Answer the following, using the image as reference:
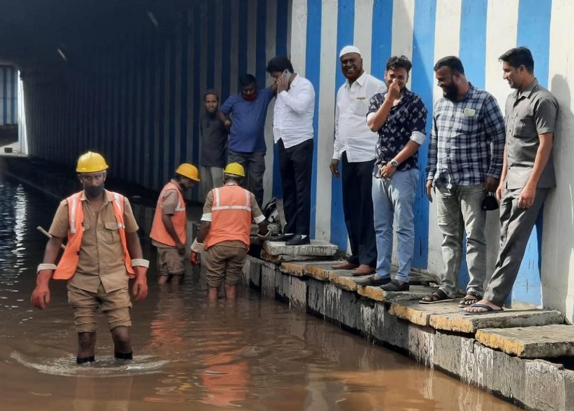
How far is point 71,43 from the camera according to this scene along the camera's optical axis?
2592 cm

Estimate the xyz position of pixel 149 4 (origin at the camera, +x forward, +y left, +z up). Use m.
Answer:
(18.08, 2.61, 3.83)

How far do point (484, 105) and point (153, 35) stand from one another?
13.8 metres

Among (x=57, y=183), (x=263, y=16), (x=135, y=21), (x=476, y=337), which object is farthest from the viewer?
(x=57, y=183)

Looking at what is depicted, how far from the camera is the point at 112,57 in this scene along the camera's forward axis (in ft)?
79.2

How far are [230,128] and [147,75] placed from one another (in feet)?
30.7

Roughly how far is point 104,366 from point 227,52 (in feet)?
31.1

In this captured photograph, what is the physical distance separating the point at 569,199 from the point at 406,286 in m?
1.76

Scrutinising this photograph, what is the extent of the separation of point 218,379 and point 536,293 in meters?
2.56

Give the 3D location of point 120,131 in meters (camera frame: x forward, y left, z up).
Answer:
(23.47, 4.12, 1.83)

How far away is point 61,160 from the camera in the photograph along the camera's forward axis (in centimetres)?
3274

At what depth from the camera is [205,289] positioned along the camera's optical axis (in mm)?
10975

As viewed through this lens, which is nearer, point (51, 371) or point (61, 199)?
point (51, 371)

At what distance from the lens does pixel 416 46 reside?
9237 mm

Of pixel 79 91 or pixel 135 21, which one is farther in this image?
pixel 79 91

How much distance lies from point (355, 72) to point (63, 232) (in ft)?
11.4

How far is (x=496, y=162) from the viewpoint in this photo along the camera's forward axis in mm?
7417

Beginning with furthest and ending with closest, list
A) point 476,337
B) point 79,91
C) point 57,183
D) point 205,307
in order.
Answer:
point 79,91, point 57,183, point 205,307, point 476,337

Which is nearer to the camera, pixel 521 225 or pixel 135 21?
pixel 521 225

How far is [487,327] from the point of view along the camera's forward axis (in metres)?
6.74

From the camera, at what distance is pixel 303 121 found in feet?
34.1

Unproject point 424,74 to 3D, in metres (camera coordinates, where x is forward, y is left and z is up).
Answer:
(9.12, -1.33, 1.27)

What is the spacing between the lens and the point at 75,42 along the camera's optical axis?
25.7 meters
